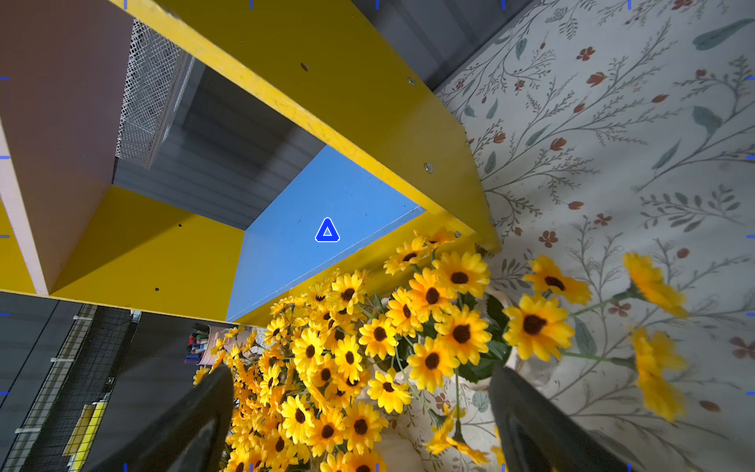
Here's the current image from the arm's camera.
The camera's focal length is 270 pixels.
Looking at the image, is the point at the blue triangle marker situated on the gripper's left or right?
left
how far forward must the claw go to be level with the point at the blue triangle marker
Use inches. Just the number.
9.8
